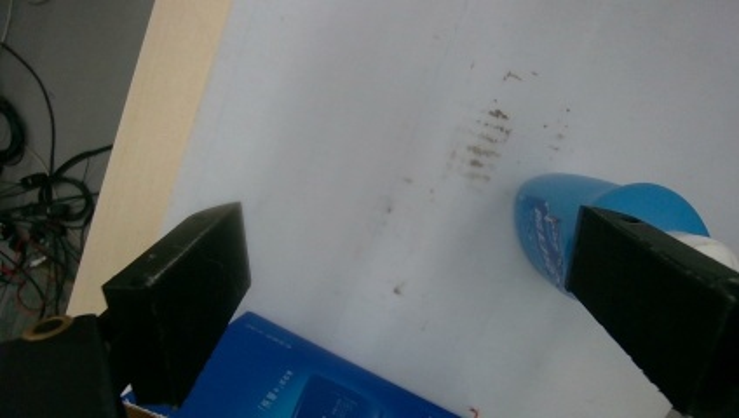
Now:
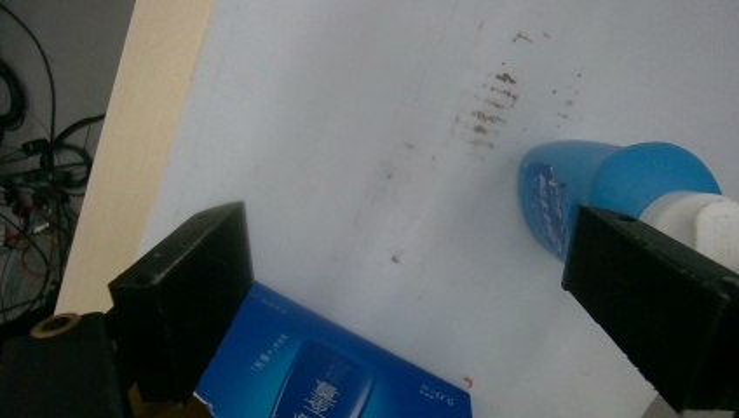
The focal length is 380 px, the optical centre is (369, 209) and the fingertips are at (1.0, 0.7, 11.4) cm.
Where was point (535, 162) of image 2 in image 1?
[531, 196]
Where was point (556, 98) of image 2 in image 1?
[547, 132]
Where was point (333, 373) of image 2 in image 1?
[340, 409]
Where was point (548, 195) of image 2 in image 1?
[544, 229]
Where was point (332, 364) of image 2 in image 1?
[338, 400]
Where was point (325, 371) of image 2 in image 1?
[331, 408]
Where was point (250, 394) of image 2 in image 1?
out of view
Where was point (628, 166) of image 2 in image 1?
[624, 204]
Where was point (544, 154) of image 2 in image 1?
[539, 186]
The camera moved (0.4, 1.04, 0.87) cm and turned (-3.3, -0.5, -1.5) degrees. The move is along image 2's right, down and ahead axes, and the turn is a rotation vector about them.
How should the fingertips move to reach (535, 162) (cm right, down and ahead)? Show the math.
Match in image 1: (531, 196)
Lens distortion: small
With the camera's turn undone = (531, 196) rotated by (3.3, 0.5, 1.5) degrees = (536, 178)
Parallax in y = 178 - 162 = 16 px
Pixels from centre = 178 - 209 = -31 px
Depth = (focal length × move down - pixels from centre × move ahead) / parallax = (380 × 1.04 - (-31) × 0.87) / 16 = (395.2 - (-26.97)) / 16 = 422.17 / 16 = 26.4 cm
Right of the camera = (x - centre x) × depth / focal length = (535 - 369) × 26.4 / 380 = 11.5 cm
Down from the camera = (y - centre y) × depth / focal length = (162 - 209) × 26.4 / 380 = -3.3 cm
Offset = (right, down, depth) - fingertips = (11.5, -3.3, 26.4) - (1.0, 0.7, 11.4) = (10.5, -4.0, 15.0) cm
Would the fingertips close on that exact spot? no
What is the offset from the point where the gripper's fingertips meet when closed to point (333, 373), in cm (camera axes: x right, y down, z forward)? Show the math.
Match in image 1: (340, 409)
Lens distortion: small
With the camera's turn undone = (340, 409) rotated by (3.3, 0.5, 1.5) degrees = (339, 381)
Parallax in y = 381 - 373 = 8 px, too small to triangulate
Estimated depth ≈ 29.2 cm
Right of the camera = (x - centre x) × depth / focal length = (333 - 369) × 29.2 / 380 = -2.8 cm
Down from the camera = (y - centre y) × depth / focal length = (373 - 209) × 29.2 / 380 = 12.6 cm
Offset = (right, down, depth) - fingertips = (-2.8, 12.6, 29.2) - (1.0, 0.7, 11.4) = (-3.8, 11.9, 17.8) cm
Would the fingertips close on that exact spot? no
